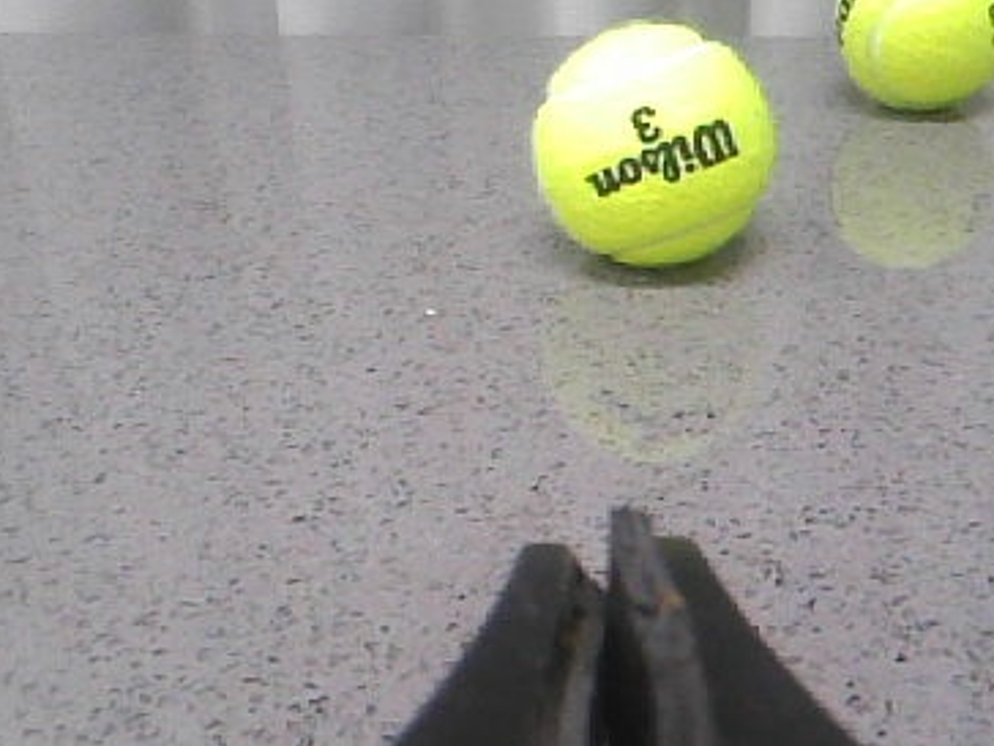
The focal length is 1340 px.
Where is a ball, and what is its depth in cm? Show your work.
Location: (656, 146)
Edge pixels: (598, 253), (705, 38)
Apparent size = sqrt((705 - 598)**2 + (253 - 38)**2) = 240 px
Real size ~ 6.5 cm
Depth = focal length * real size / apparent size = 1340 * 6.5 / 240 = 36.3 cm
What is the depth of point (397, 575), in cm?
25.2
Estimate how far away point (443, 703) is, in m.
0.088
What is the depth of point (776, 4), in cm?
62.3
